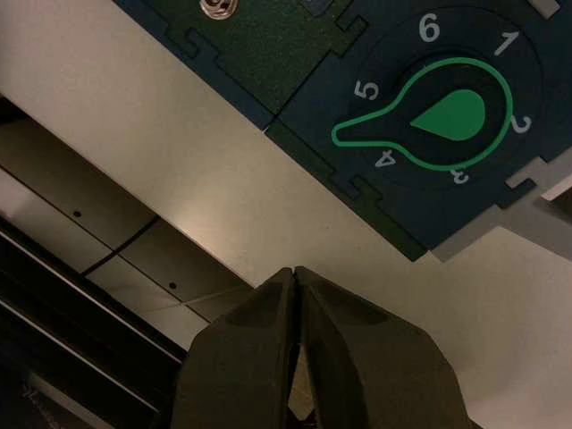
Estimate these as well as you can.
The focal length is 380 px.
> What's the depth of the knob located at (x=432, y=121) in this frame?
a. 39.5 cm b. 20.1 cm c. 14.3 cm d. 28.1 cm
c. 14.3 cm
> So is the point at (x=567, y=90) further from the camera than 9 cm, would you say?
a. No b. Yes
b. Yes
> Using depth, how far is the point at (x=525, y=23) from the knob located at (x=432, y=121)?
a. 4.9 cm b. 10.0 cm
a. 4.9 cm
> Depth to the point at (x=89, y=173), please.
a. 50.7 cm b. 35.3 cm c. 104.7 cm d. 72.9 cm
a. 50.7 cm
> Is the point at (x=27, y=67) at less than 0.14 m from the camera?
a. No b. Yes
a. No
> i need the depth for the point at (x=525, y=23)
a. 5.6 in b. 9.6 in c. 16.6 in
a. 5.6 in
